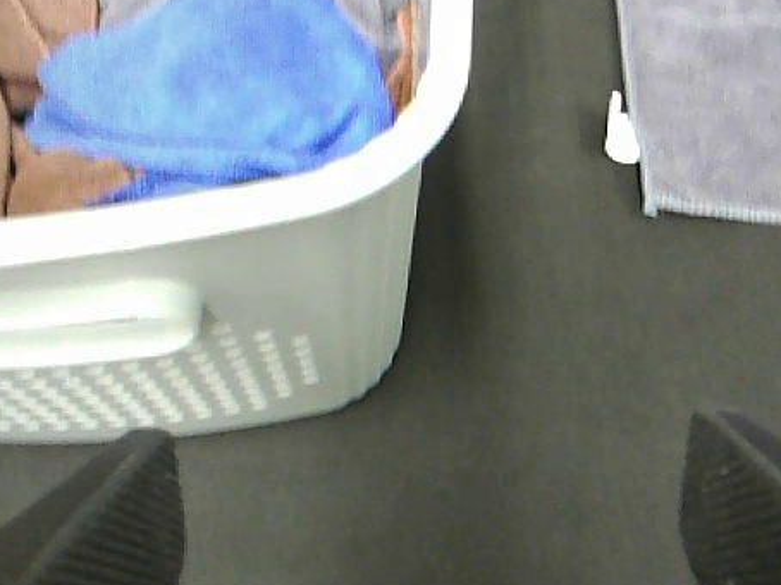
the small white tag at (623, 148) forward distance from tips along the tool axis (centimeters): 30.3
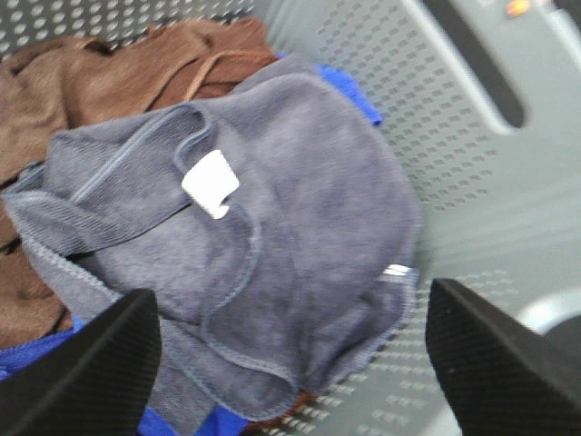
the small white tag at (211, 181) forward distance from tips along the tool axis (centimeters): 10.1
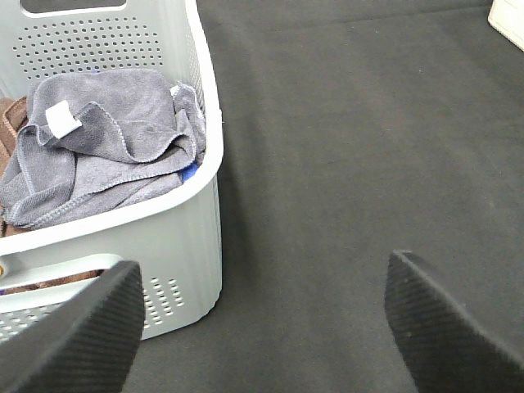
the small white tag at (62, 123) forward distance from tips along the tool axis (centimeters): 26.6
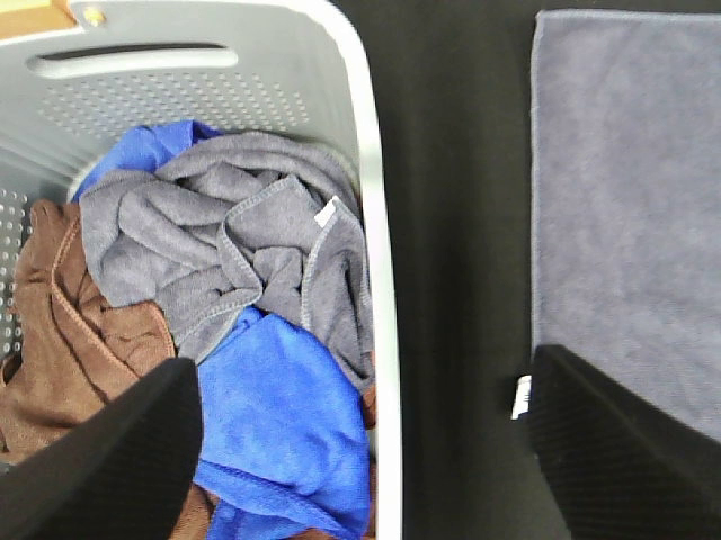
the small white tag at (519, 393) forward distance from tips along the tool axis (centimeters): 24.2
